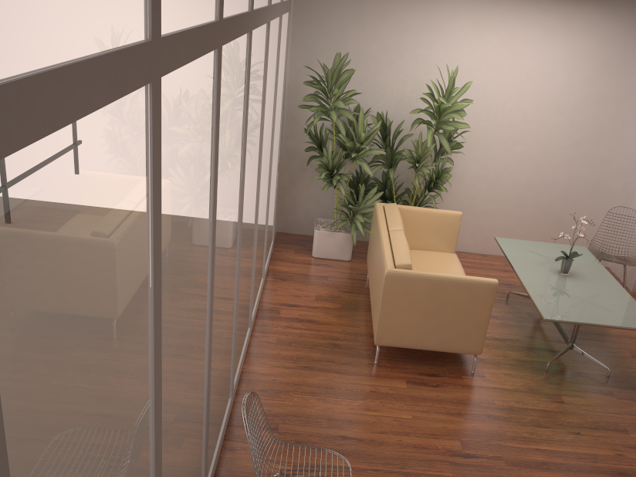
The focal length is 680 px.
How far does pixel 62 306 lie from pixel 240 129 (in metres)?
2.53

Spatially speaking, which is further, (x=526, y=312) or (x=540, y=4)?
(x=540, y=4)

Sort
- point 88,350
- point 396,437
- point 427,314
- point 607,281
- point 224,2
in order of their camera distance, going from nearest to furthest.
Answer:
1. point 88,350
2. point 224,2
3. point 396,437
4. point 427,314
5. point 607,281

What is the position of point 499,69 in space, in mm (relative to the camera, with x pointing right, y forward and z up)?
(1913, 7320, 1768)

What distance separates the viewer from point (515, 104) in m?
7.43

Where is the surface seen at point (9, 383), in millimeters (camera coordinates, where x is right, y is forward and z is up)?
(-486, 1072, -228)

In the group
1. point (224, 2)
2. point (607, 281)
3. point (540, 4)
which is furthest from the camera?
point (540, 4)

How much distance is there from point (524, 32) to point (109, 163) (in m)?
6.54

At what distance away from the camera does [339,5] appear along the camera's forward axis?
717 centimetres

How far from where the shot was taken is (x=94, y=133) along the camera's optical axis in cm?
139

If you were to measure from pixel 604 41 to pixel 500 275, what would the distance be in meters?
2.63

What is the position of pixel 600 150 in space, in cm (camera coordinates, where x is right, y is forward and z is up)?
(312, 756, 97)

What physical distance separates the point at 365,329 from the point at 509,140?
3.03 metres

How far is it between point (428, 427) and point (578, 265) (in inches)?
103

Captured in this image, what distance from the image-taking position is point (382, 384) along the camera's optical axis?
16.5 ft

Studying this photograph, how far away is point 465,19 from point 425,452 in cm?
469

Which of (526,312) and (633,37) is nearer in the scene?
(526,312)

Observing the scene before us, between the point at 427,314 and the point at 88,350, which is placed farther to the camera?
the point at 427,314

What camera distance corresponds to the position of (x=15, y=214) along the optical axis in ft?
3.47

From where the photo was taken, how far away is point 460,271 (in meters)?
6.23

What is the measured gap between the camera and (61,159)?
1.23 m

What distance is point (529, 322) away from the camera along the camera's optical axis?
634cm

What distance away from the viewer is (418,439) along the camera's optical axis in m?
4.41
